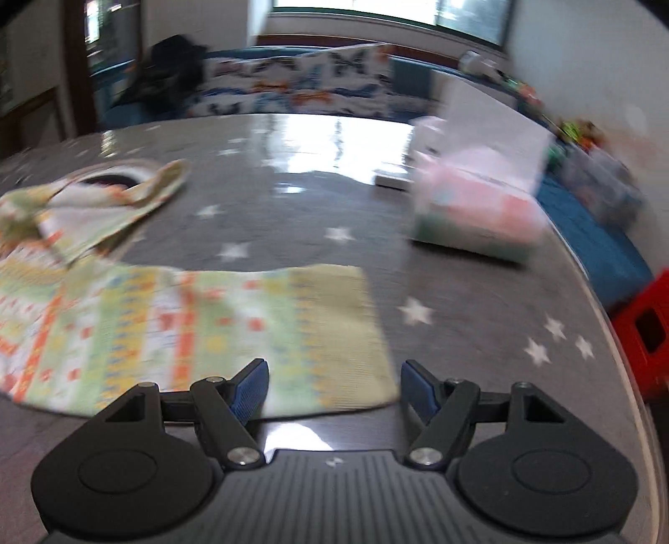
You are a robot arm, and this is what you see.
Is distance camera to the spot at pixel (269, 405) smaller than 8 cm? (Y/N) N
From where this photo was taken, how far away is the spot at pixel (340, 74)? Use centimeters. 149.6 cm
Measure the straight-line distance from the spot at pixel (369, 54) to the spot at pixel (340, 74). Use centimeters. 22.4 cm
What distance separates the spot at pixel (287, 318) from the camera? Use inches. 7.8 in
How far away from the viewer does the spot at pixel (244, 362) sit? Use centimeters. 16.9 cm
